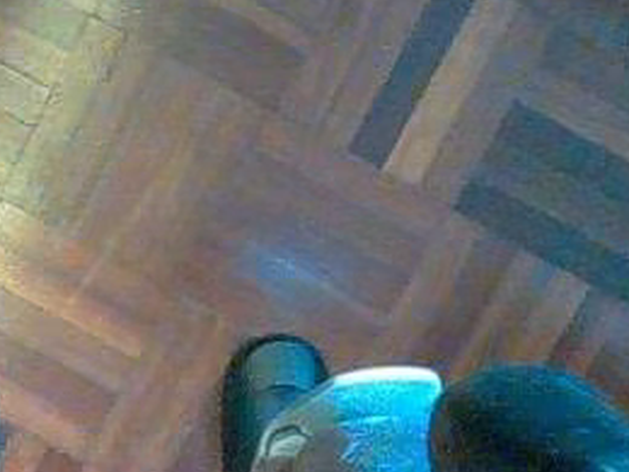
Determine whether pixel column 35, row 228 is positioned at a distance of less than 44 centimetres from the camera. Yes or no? no
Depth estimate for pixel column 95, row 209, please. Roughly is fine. 61 centimetres
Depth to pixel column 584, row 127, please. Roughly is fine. 66 centimetres
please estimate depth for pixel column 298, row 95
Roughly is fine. 63 centimetres
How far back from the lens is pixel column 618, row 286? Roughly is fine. 66 centimetres
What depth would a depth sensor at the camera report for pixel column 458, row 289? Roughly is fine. 65 centimetres
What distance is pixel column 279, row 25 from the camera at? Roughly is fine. 63 centimetres
